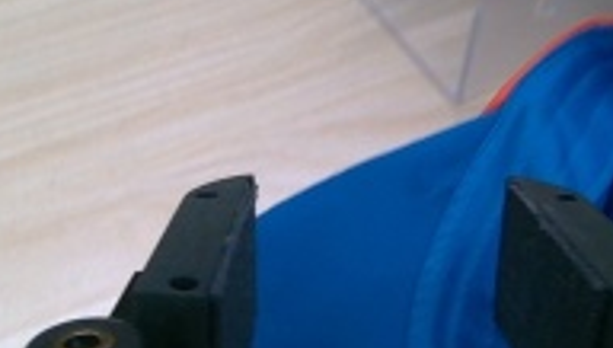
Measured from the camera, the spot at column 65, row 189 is twenty-one centimetres away.
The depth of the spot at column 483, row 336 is sixteen centimetres.
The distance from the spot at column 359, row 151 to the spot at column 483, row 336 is eight centimetres.
